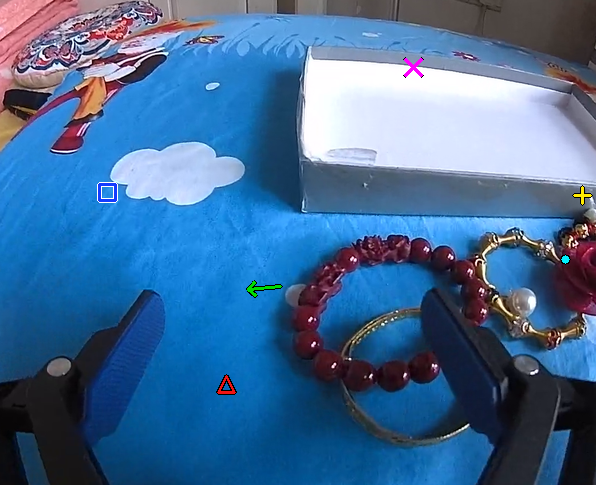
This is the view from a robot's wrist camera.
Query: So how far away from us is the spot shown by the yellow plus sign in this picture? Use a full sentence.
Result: Relative to the camera, the spot shown by the yellow plus sign sits at a depth of 0.162m.
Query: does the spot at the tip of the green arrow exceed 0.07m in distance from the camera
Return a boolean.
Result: True
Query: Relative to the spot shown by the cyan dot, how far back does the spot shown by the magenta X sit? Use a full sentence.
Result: Relative to the camera, the spot shown by the magenta X is deeper than the spot shown by the cyan dot by 0.131m.
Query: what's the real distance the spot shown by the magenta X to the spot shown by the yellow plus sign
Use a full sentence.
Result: The estimated distance from the spot shown by the yellow plus sign to the spot shown by the magenta X is 0.183m.
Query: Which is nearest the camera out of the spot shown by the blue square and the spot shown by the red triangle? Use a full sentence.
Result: Of the two, the spot shown by the blue square and the spot shown by the red triangle, the one nearest the camera is the spot shown by the red triangle.
